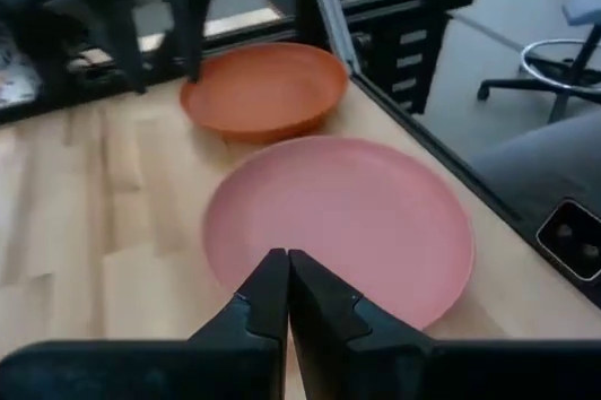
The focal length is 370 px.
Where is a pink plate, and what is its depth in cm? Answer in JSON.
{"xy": [334, 197], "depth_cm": 32.6}
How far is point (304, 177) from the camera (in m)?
0.347
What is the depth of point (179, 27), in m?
0.256
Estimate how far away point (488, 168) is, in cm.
32.7
